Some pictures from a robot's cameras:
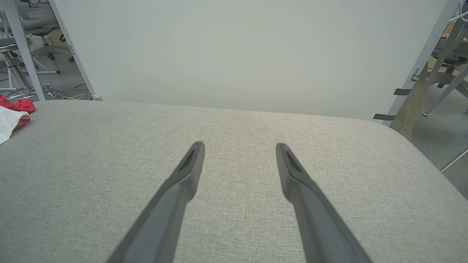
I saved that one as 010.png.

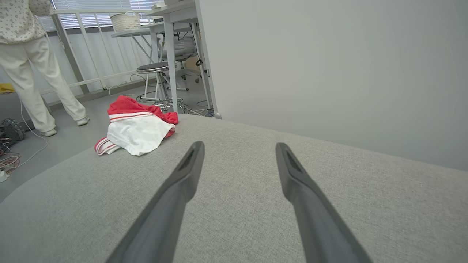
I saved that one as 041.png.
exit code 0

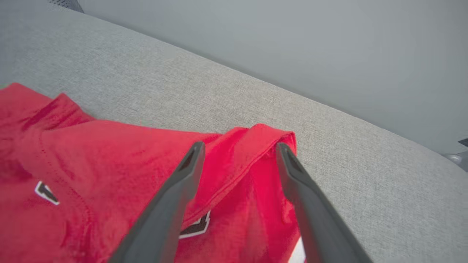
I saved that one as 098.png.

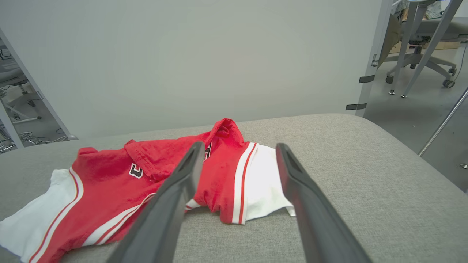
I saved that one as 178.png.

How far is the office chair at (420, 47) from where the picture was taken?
132.2 centimetres.
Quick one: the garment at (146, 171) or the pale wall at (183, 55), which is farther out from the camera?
The pale wall.
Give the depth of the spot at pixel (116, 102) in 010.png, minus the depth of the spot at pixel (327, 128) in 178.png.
11.3 centimetres.
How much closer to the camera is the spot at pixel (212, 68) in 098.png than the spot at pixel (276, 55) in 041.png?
33.1 centimetres.
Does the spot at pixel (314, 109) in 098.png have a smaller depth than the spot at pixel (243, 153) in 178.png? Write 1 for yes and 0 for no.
1
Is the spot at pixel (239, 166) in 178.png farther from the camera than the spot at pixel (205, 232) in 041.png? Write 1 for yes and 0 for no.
1
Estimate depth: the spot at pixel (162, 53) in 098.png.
24.6 centimetres.
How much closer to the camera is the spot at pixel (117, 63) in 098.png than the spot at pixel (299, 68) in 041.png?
33.2 centimetres.
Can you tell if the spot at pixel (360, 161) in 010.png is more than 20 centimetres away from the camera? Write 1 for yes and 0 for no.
1
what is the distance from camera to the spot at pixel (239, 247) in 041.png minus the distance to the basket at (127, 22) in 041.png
-154.1 centimetres.
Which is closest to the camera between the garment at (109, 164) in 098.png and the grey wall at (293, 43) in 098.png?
The garment.
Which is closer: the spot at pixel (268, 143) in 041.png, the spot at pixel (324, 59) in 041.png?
The spot at pixel (268, 143) in 041.png.
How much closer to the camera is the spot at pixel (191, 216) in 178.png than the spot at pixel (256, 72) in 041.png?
42.6 centimetres.
